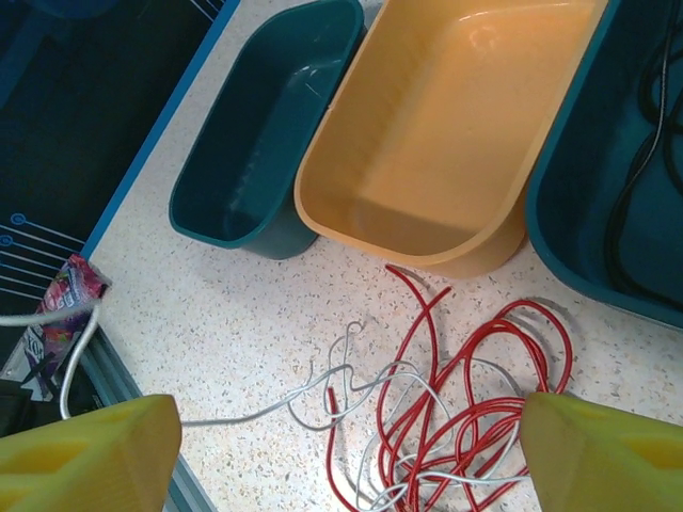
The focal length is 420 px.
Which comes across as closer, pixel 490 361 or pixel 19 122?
pixel 490 361

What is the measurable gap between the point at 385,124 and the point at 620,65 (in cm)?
16.8

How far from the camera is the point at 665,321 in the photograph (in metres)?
0.155

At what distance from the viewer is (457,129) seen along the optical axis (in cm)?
31.7

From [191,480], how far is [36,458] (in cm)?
32.8

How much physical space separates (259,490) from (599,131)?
328 millimetres

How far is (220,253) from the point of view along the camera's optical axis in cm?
44.0

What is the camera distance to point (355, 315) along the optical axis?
31.5cm

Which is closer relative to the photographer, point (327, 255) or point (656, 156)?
point (656, 156)

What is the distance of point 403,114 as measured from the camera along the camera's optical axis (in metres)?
0.350

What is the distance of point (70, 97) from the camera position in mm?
599

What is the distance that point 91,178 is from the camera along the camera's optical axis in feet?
2.143

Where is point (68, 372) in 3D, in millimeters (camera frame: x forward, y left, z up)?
(504, 334, -137)

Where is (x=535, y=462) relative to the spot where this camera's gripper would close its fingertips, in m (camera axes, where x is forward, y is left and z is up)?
(-0.005, -0.039, -0.008)

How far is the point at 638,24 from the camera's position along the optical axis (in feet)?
0.757

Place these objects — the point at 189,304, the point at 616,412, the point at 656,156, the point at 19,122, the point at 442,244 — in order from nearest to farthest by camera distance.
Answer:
the point at 616,412 < the point at 656,156 < the point at 442,244 < the point at 189,304 < the point at 19,122

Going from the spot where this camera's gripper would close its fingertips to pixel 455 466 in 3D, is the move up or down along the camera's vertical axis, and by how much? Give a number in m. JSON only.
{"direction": "down", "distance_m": 0.078}

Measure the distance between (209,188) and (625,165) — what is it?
35.7cm

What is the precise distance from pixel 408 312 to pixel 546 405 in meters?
0.209

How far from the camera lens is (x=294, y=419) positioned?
0.313 metres

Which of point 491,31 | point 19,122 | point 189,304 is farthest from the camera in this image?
point 19,122

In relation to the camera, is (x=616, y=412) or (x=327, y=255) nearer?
(x=616, y=412)

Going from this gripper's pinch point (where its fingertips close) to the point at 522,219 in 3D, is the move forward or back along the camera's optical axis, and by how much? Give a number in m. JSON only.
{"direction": "forward", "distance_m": 0.134}

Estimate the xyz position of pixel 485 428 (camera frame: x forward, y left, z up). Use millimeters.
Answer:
(237, -81, -96)

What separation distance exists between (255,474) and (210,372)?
0.346ft

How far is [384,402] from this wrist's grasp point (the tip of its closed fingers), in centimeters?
19.6

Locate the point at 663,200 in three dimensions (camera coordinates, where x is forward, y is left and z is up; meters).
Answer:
(0.224, -0.174, 0.033)
